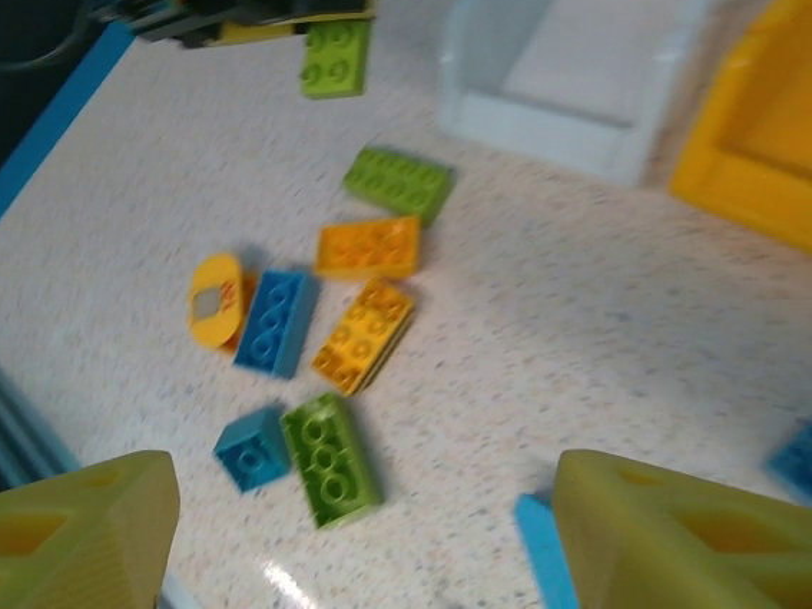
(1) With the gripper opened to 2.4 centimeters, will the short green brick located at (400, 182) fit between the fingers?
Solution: Nope.
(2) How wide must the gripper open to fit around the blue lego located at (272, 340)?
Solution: ~3.8 centimeters.
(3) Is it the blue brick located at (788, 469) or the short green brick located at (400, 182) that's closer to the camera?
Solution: The blue brick.
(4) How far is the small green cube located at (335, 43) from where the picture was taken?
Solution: ~25.0 centimeters.
